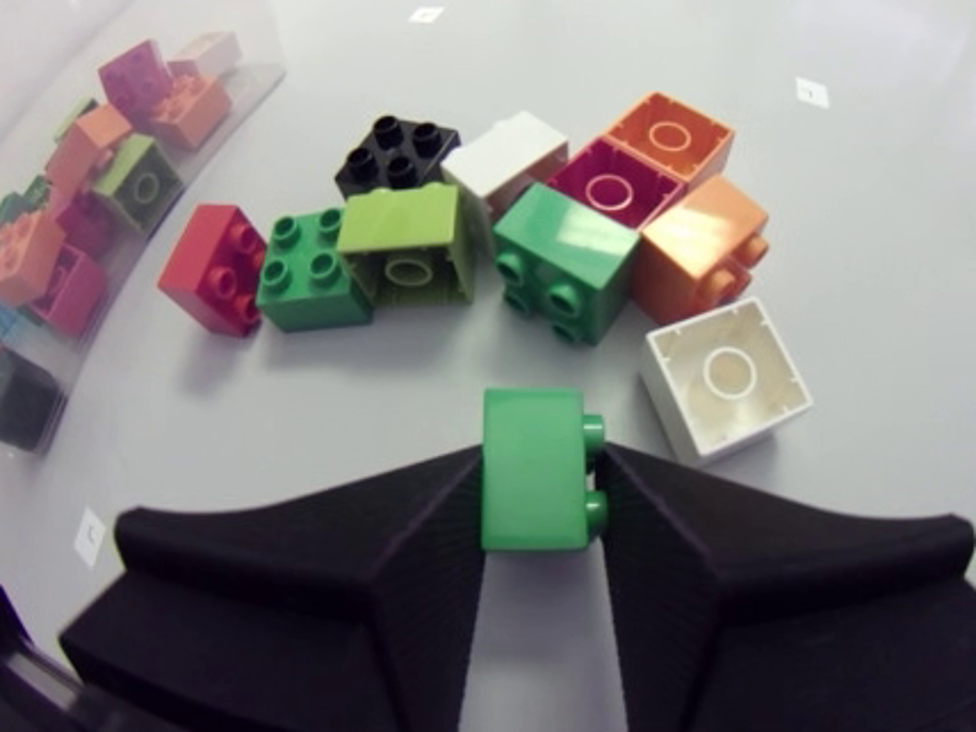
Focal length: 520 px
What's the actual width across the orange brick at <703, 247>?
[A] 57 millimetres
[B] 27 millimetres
B

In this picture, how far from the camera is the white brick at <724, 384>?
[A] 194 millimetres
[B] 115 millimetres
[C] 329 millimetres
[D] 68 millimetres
B

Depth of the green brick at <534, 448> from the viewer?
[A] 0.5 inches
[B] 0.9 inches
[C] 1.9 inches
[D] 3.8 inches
D

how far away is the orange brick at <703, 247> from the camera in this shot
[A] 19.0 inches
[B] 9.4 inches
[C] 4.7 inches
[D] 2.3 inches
C

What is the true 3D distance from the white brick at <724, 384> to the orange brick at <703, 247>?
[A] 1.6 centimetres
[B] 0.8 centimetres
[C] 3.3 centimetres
C

